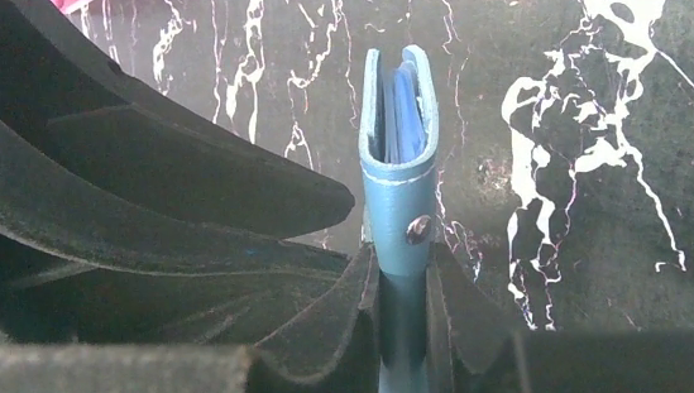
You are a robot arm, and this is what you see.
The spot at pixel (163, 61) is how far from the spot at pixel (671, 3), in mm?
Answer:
approx. 365 millimetres
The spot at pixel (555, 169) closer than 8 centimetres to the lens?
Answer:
no
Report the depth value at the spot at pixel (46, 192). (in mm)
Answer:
approx. 101 millimetres
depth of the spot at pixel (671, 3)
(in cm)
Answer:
approx. 15.9 centimetres
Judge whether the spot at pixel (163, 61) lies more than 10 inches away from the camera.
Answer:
yes
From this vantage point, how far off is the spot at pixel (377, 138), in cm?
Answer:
approx. 11.7 centimetres
